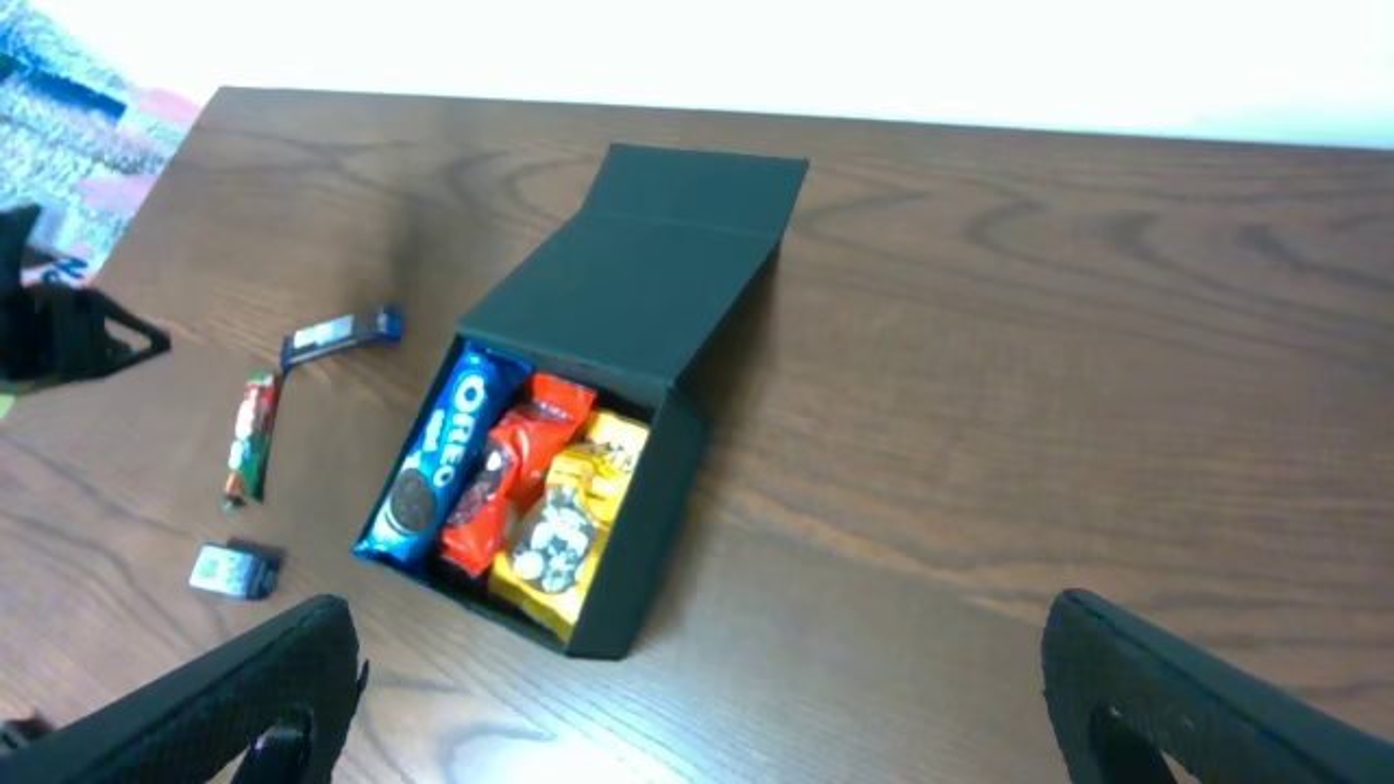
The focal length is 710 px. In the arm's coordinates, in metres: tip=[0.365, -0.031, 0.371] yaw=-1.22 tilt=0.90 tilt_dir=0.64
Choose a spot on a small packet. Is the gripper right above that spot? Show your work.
Small packet: at (539, 425)
Going straight down, the gripper lands at: (908, 690)
Offset right in the image ≈ -0.238 m
Offset up in the image ≈ 0.179 m
Image right, in the arm's axes = (cos(yaw), sin(yaw)) = (cos(-1.22), sin(-1.22)) = (0.344, -0.939)
Image up, in the arm's axes = (-sin(yaw), cos(yaw)) = (0.939, 0.344)
Move = offset right · image right + offset up · image up = -0.238 · (0.344, -0.939) + 0.179 · (0.939, 0.344) = (0.086, 0.285) m
Target = tip + move = (0.365, -0.031) + (0.086, 0.285) = (0.451, 0.254) m
Distance to move = √(0.086² + 0.285²) = 0.298 m
Lined up (within 0.02 m)? 0.298 ≥ 0.02, so no
